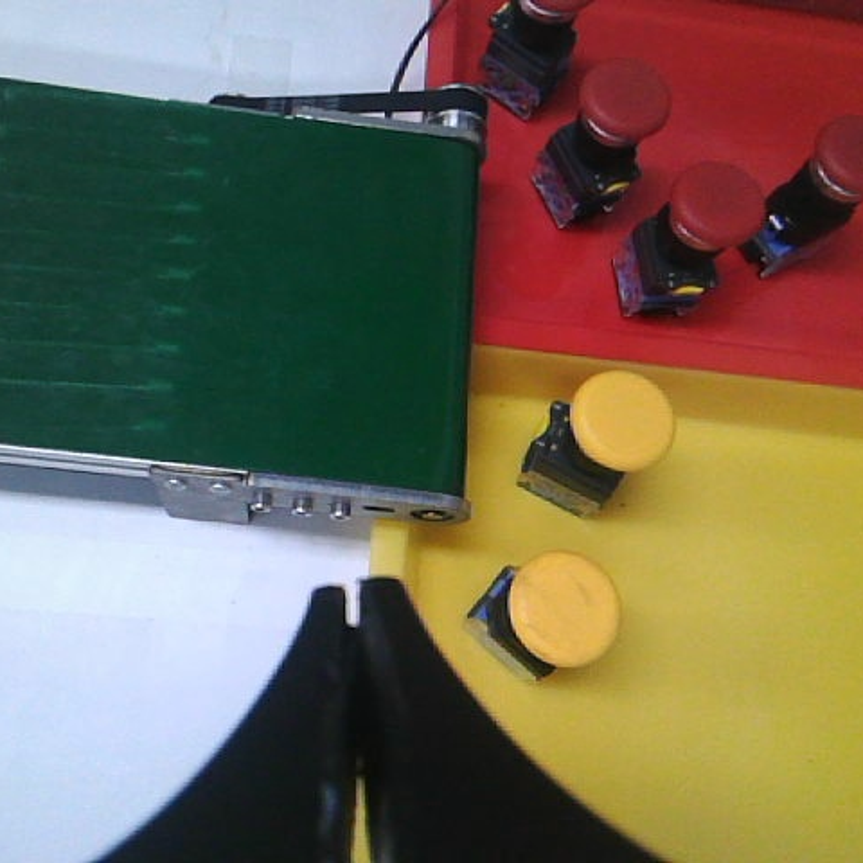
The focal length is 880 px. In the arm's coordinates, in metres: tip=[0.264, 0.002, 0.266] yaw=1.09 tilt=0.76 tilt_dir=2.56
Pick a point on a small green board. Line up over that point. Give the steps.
Small green board: pixel (78, 279)
Spot straight below the gripper: (312, 740)
Error right in the picture ~ -0.088 m
Error up in the picture ~ 0.156 m
Picture right, in the arm's axes = (cos(yaw), sin(yaw)) = (cos(1.09), sin(1.09)) = (0.462, 0.887)
Picture up, in the arm's axes = (-sin(yaw), cos(yaw)) = (-0.887, 0.462)
Move = error right * picture right + error up * picture up = -0.088 * (0.462, 0.887) + 0.156 * (-0.887, 0.462) = (-0.179, -0.006) m
New position = tip + move = (0.264, 0.002) + (-0.179, -0.006) = (0.085, -0.004) m
Distance to move = sqrt((-0.179)**2 + (-0.006)**2) = 0.179 m
Already lined up (within 0.02 m)? 0.179 >= 0.02, so no
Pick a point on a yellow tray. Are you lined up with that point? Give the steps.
Yellow tray: pixel (748, 727)
Spot straight below the gripper: (312, 740)
Error right in the picture ~ 0.175 m
Error up in the picture ~ 0.003 m
Picture right, in the arm's axes = (cos(yaw), sin(yaw)) = (cos(1.09), sin(1.09)) = (0.462, 0.887)
Picture up, in the arm's axes = (-sin(yaw), cos(yaw)) = (-0.887, 0.462)
Move = error right * picture right + error up * picture up = 0.175 * (0.462, 0.887) + 0.003 * (-0.887, 0.462) = (0.078, 0.157) m
New position = tip + move = (0.264, 0.002) + (0.078, 0.157) = (0.342, 0.159) m
Distance to move = sqrt(0.078**2 + 0.157**2) = 0.175 m
Lined up (within 0.02 m)? 0.175 >= 0.02, so no
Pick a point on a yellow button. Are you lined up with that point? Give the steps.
Yellow button: pixel (621, 414)
Spot straight below the gripper: (312, 740)
Error right in the picture ~ 0.109 m
Error up in the picture ~ 0.105 m
Picture right, in the arm's axes = (cos(yaw), sin(yaw)) = (cos(1.09), sin(1.09)) = (0.462, 0.887)
Picture up, in the arm's axes = (-sin(yaw), cos(yaw)) = (-0.887, 0.462)
Move = error right * picture right + error up * picture up = 0.109 * (0.462, 0.887) + 0.105 * (-0.887, 0.462) = (-0.043, 0.145) m
New position = tip + move = (0.264, 0.002) + (-0.043, 0.145) = (0.221, 0.147) m
Distance to move = sqrt((-0.043)**2 + 0.145**2) = 0.151 m
Lined up (within 0.02 m)? 0.151 >= 0.02, so no
